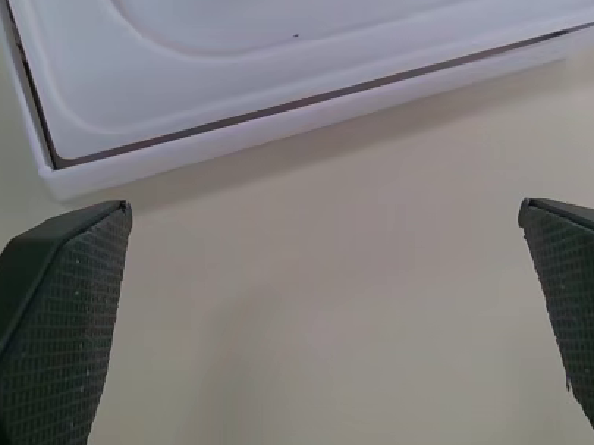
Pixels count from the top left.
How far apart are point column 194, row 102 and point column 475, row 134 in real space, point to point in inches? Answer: roughly 4 inches
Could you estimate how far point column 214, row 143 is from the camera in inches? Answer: roughly 6 inches
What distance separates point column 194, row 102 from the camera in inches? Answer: roughly 5 inches
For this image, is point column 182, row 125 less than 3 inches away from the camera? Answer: no
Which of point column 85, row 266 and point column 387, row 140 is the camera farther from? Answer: point column 387, row 140
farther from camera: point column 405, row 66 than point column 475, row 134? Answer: no
